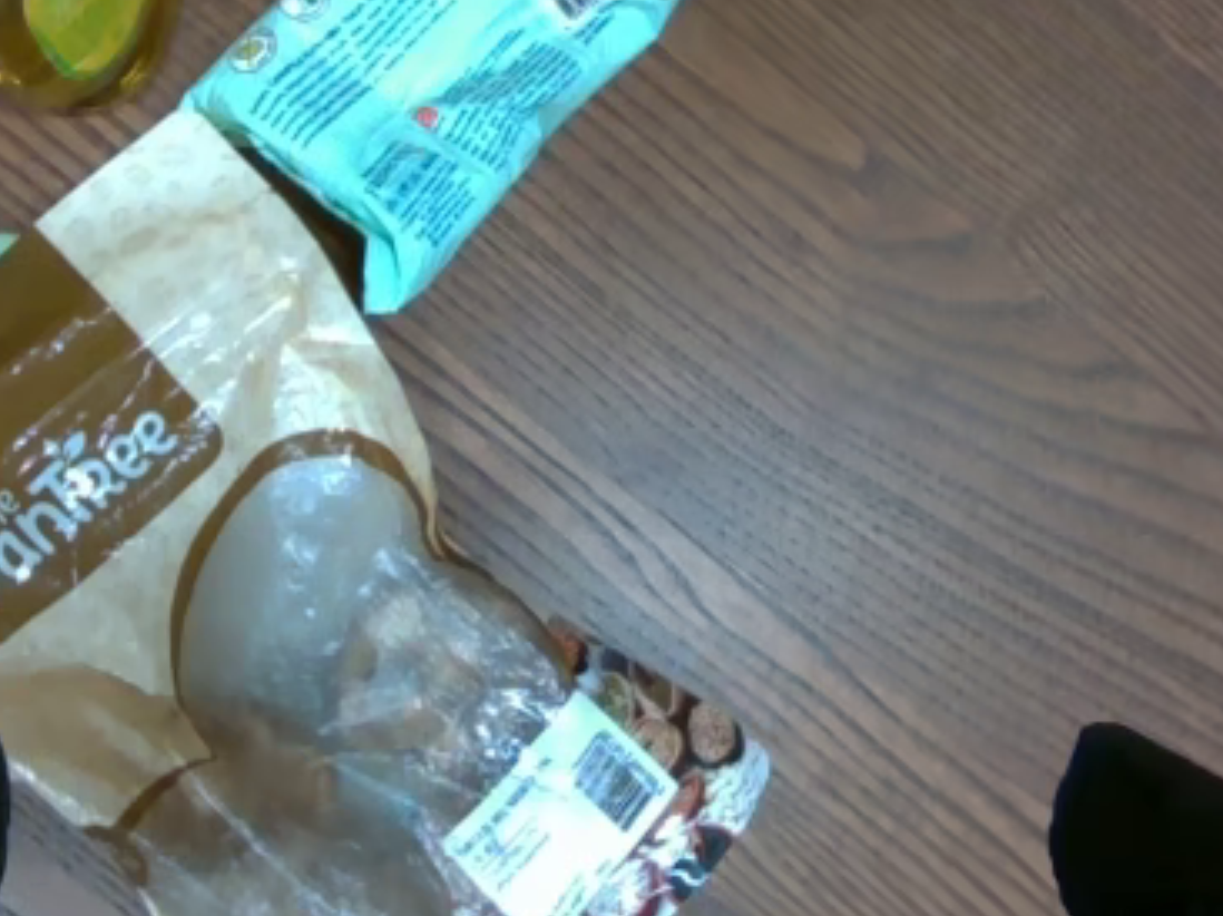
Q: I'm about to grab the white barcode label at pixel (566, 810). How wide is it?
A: about 5 cm
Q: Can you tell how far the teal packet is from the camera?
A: about 28 cm
